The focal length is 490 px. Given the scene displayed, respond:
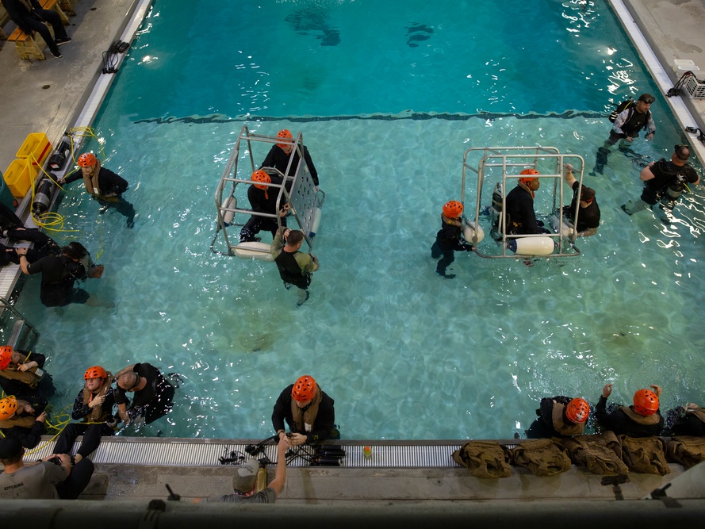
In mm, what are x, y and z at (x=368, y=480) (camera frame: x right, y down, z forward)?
(179, 2419, 5529)

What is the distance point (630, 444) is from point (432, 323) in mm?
2884

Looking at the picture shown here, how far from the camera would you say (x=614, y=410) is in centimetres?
595

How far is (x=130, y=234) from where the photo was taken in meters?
8.54

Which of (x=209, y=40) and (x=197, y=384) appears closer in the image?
(x=197, y=384)

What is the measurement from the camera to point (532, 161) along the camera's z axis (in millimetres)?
9222

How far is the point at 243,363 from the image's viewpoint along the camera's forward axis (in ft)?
23.0

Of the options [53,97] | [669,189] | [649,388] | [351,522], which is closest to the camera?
[351,522]

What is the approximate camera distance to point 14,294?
784cm

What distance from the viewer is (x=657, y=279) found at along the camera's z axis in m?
7.61

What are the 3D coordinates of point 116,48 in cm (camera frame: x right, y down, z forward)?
(-565, -516, 1189)

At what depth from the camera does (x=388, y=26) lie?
41.0 ft

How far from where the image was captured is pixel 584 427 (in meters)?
6.08

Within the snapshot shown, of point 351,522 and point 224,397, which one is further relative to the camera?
point 224,397

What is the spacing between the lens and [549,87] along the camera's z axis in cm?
1089

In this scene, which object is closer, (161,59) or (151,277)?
(151,277)

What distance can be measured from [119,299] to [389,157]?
211 inches

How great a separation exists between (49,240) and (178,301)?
7.91ft

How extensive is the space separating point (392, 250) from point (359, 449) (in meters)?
3.39

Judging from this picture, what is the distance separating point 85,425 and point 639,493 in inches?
256

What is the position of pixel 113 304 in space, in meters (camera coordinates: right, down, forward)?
(-3.70, 0.61, 7.71)

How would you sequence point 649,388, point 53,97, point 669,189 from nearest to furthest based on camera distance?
point 649,388
point 669,189
point 53,97

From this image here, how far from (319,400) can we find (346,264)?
10.0 feet
